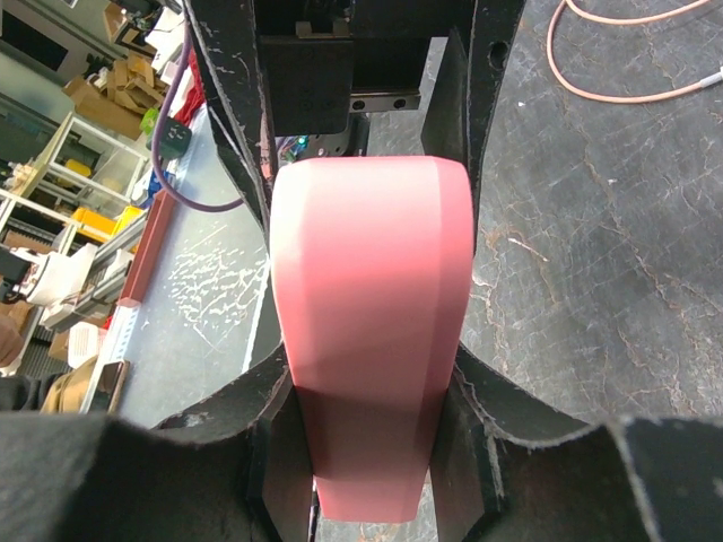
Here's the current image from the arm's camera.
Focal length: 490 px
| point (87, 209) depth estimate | 166.7 inches |
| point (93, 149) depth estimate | 180.8 inches |
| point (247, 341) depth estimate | 18.8 inches |
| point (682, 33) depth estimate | 10.7 inches |
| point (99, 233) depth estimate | 160.4 inches |
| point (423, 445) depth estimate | 4.0 inches |
